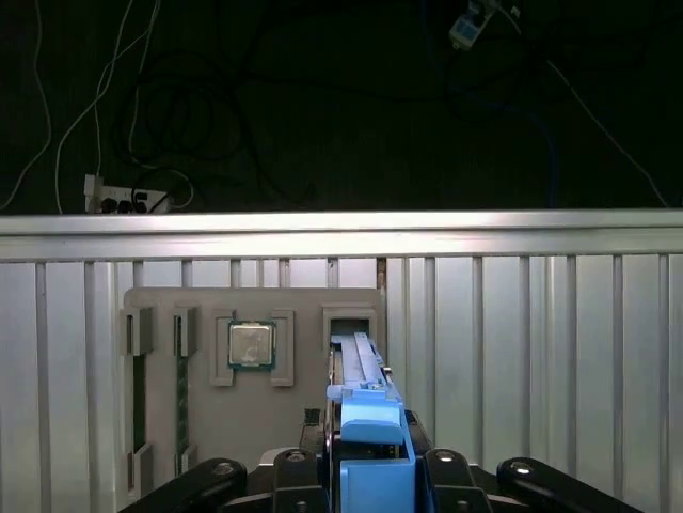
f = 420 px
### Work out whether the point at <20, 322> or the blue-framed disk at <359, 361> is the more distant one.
point at <20, 322>

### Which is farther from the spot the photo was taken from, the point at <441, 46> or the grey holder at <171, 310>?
point at <441, 46>

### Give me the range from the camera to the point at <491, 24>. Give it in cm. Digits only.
117.3

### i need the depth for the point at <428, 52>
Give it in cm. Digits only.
116.9

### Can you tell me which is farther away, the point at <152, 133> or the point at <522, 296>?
point at <152, 133>

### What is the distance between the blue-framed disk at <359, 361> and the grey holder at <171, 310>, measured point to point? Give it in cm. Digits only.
18.5

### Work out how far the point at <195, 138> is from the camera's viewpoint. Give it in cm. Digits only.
116.9

